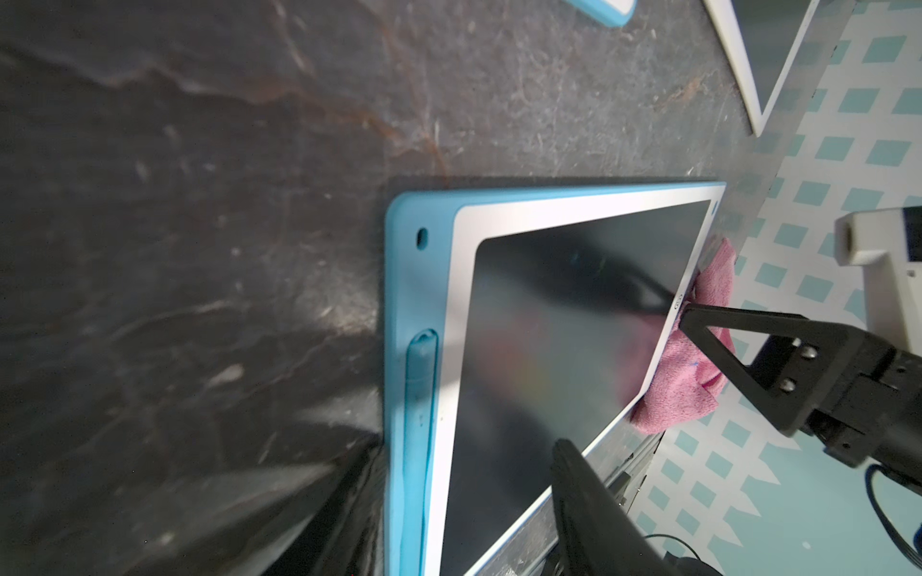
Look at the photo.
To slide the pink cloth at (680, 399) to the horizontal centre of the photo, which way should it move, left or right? left
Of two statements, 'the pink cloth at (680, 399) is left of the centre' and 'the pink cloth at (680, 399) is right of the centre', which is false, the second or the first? the first
